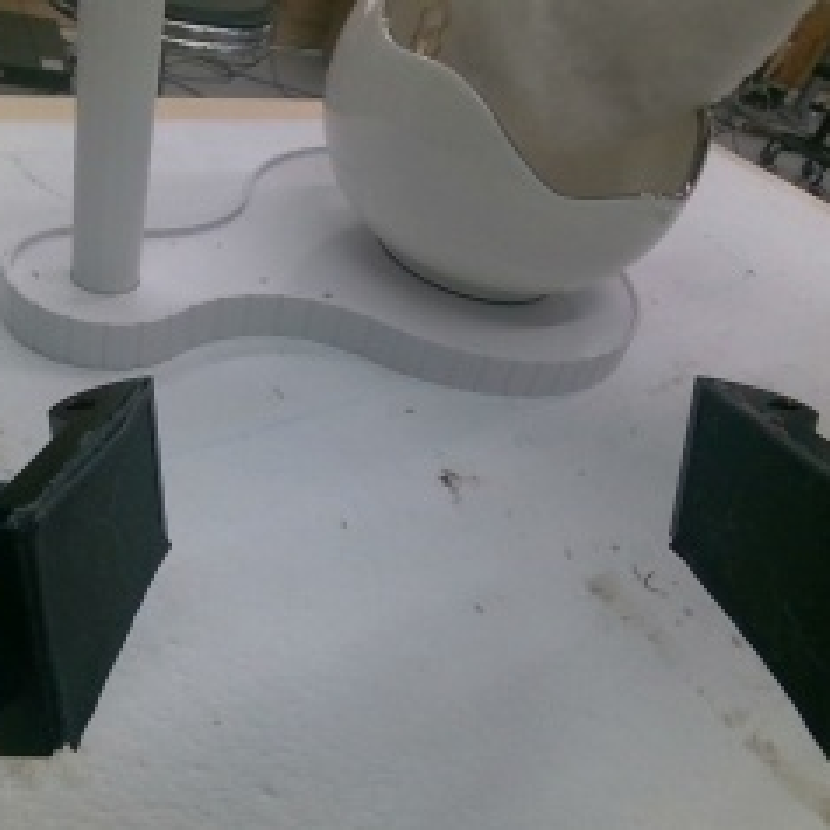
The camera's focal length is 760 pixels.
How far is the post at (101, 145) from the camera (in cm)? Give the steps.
Physical size ≈ 1.9 cm
Edges: (75, 144), (148, 148)
Size in the image = √((148 − 75)² + (148 − 144)²) = 73 px
Depth = focal length × physical size ÷ size in the image = 760 × 1.9 ÷ 73 = 19.8 cm
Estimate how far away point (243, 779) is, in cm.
14.4
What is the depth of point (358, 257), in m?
0.288
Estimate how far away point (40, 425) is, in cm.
20.0
